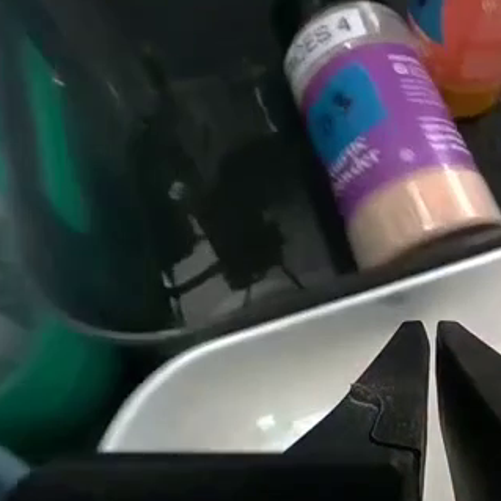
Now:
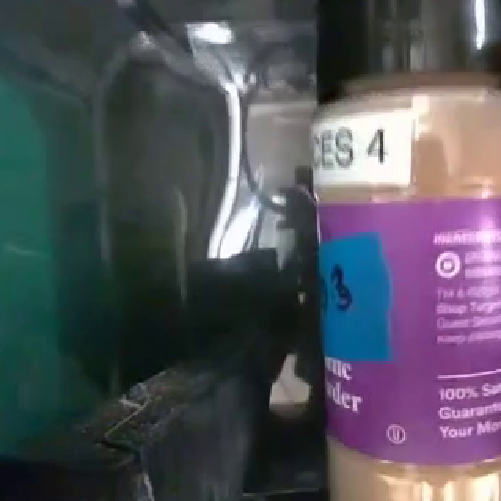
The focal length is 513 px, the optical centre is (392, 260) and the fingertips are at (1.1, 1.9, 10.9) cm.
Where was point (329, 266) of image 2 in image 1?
[328, 97]
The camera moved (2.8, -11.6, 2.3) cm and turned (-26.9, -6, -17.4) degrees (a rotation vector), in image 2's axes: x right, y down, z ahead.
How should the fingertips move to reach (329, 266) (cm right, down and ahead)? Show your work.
In image 1: (328, 97)
Lens distortion: small
With the camera's turn undone = (328, 97) rotated by (26.9, 6, 17.4) degrees = (484, -248)
Parallax in y = -248 - 266 = -514 px
Pixels from centre = -248 - 260 = -508 px
Depth = (focal length * move down - pixels from centre * move ahead) / parallax = (513 * (-11.6) - (-508) * 2.3) / (-514) = (-5950.8 - (-1168.4)) / (-514) = -4782.4 / (-514) = 9.3 cm
Right of the camera = (x - centre x) * depth / focal length = (329 - 392) * 9.3 / 513 = -1.1 cm
Down from the camera = (y - centre y) * depth / focal length = (266 - 260) * 9.3 / 513 = 0.1 cm
From the fingertips = (right, down, depth) - fingertips = (-1.1, 0.1, 9.3) - (1.1, 1.9, 10.9) = (-2.2, -1.8, -1.6) cm
If I closed now, would that point be between the fingertips? no
